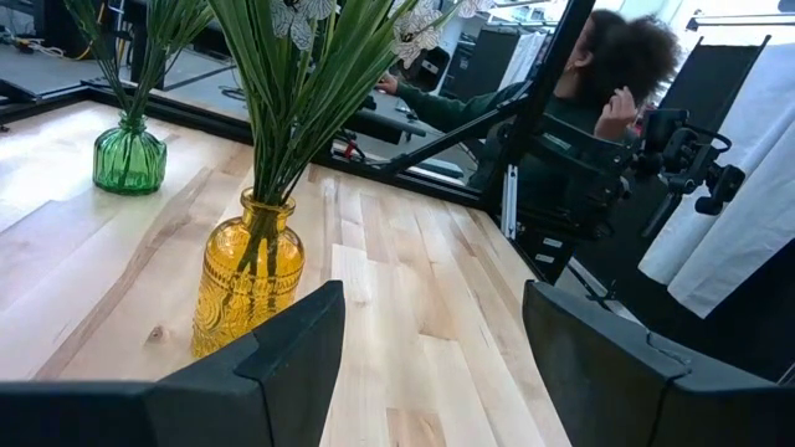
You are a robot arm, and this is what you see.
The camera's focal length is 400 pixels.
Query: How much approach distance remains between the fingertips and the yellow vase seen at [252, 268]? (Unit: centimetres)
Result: 12.7 cm
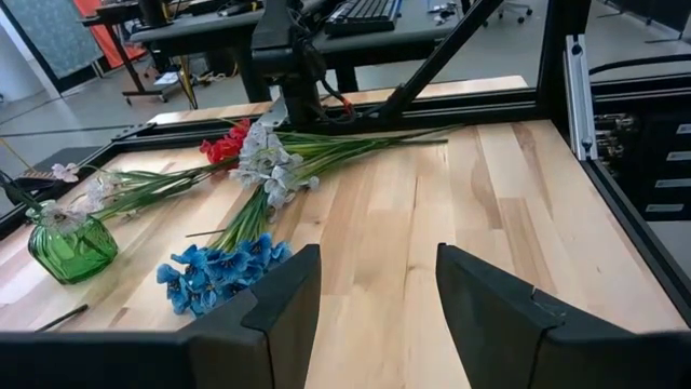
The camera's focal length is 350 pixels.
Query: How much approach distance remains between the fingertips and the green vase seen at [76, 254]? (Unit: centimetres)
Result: 22.4 cm
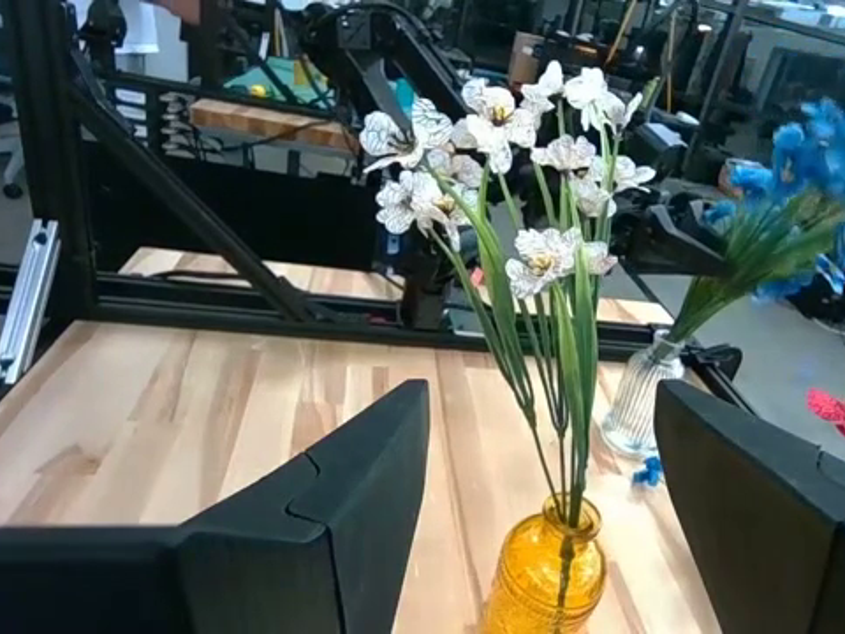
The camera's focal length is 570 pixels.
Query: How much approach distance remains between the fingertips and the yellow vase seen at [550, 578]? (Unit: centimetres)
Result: 15.0 cm
